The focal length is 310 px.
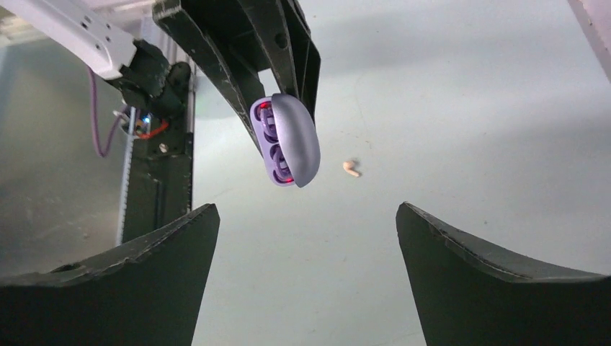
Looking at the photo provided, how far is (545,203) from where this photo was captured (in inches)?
17.68

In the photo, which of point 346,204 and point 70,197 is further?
point 70,197

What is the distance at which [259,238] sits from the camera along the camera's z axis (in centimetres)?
49.0

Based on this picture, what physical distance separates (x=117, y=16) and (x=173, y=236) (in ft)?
2.665

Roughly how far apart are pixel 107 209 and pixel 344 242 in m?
0.417

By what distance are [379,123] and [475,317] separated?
1.535 ft

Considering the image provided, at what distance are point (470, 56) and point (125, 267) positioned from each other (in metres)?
0.620

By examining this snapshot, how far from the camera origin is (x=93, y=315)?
63mm

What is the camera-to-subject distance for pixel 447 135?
0.502 metres

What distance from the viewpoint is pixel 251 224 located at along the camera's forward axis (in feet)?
1.637

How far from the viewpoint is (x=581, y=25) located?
0.538m

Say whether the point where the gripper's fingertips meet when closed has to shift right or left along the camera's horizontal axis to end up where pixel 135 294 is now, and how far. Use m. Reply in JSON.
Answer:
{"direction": "left", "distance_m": 0.044}

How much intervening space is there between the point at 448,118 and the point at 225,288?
44.9 cm

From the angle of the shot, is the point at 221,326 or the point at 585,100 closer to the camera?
the point at 221,326

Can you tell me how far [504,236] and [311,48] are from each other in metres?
0.392

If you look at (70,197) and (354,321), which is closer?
(354,321)

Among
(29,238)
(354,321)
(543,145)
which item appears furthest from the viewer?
(29,238)

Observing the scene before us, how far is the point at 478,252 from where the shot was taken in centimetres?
8.6

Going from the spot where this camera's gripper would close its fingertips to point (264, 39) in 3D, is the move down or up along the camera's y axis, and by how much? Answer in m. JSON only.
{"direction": "up", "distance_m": 0.099}

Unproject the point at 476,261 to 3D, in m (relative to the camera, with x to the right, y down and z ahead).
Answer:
(0.044, 0.023, 0.081)

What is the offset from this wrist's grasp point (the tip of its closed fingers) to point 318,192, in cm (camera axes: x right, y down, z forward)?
(1.7, 1.3, 35.2)

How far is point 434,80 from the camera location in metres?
0.538

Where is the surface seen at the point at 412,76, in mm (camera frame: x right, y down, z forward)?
(185, -174, 546)

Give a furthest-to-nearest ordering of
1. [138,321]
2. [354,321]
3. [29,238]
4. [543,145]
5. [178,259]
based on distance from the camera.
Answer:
1. [29,238]
2. [543,145]
3. [354,321]
4. [178,259]
5. [138,321]

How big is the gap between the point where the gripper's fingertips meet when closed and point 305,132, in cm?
5.8

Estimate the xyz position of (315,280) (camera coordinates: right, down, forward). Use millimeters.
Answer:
(12, 156, 458)

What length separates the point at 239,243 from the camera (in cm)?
49.2
